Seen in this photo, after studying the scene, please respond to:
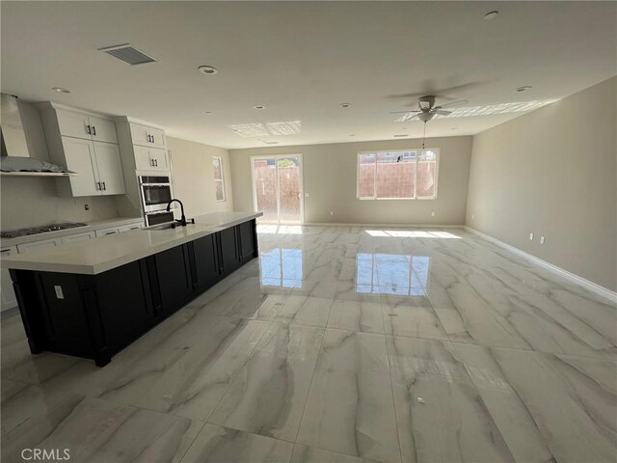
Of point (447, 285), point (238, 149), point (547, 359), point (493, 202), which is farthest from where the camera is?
point (238, 149)

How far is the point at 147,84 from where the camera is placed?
2.89m

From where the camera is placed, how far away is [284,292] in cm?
340

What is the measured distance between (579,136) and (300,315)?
14.7 ft

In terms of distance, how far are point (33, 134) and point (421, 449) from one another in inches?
218

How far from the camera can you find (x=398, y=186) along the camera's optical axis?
771 cm

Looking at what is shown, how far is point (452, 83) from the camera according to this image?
3092 mm

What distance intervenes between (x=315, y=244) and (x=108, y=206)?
162 inches

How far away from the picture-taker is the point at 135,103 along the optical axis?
3566 mm

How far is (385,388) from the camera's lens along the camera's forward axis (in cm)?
181

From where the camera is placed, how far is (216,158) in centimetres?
790

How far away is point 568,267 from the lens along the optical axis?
3.71 m

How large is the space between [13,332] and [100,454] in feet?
7.52

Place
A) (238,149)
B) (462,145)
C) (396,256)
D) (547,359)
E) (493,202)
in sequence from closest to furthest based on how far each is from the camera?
(547,359)
(396,256)
(493,202)
(462,145)
(238,149)

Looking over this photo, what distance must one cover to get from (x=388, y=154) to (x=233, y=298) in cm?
632

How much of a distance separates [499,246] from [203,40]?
628cm

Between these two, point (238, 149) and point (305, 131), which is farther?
point (238, 149)

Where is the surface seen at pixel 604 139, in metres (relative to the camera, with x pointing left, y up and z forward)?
(-3.64, 1.13, 3.10)

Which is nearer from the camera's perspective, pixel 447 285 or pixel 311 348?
pixel 311 348

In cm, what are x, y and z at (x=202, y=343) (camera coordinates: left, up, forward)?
(99, -105, 236)

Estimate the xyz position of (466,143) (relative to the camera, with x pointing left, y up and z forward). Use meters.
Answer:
(-4.35, 2.43, 6.96)

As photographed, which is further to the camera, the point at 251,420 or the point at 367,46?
the point at 367,46

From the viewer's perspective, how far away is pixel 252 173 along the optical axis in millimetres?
8586
